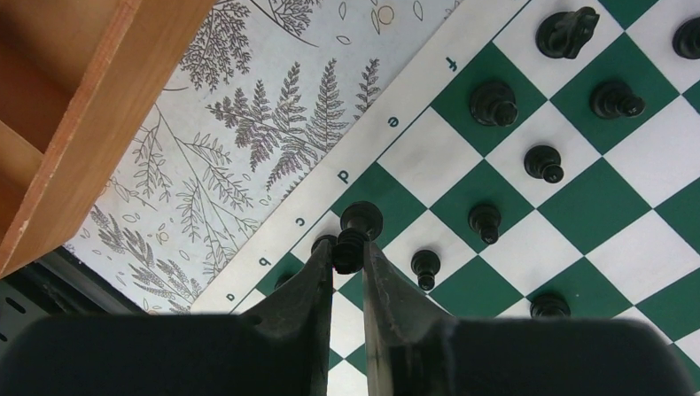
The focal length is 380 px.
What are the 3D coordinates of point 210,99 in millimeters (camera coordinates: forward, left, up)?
(196, 72, 50)

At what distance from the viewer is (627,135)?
0.552ft

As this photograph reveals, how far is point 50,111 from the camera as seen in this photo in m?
0.19

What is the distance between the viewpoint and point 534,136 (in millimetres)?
175

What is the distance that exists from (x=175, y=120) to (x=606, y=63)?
20.7cm

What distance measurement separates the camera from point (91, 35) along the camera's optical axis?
19.1 centimetres

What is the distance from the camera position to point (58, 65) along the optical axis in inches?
7.87

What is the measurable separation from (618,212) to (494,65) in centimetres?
9.3

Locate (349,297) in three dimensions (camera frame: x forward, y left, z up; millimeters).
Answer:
(226, 0, -58)

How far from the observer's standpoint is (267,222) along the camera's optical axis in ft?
0.71

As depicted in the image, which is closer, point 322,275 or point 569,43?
point 322,275

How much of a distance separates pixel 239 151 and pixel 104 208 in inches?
4.01

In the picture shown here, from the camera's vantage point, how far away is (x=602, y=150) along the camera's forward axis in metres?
0.17

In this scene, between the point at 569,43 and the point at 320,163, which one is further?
the point at 320,163

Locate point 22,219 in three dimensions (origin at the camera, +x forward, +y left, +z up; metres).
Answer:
(0.183, 0.157, -0.010)

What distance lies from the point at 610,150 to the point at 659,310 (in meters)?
0.09

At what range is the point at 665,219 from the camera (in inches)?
7.03

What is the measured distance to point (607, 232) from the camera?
186 millimetres

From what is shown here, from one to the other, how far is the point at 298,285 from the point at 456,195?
4.69 inches

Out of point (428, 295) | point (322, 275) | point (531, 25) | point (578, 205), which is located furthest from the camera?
point (428, 295)

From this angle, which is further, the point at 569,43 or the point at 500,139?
the point at 500,139

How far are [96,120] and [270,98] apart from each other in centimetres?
7.7

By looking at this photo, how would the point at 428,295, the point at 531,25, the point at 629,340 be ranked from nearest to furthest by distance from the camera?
the point at 629,340
the point at 531,25
the point at 428,295
